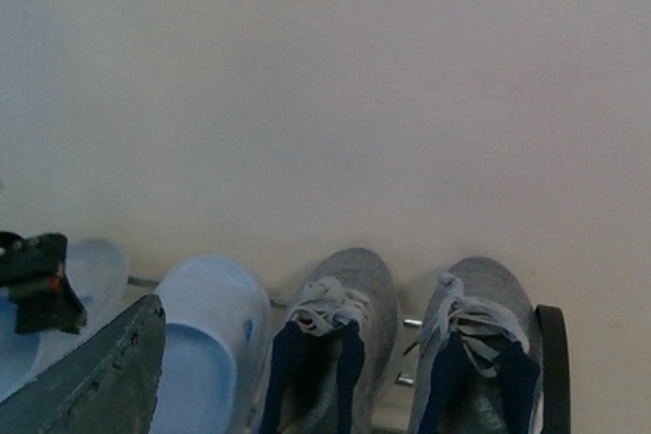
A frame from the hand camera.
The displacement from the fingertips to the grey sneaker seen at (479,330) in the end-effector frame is 0.054 m right, 0.196 m down and 0.201 m forward.
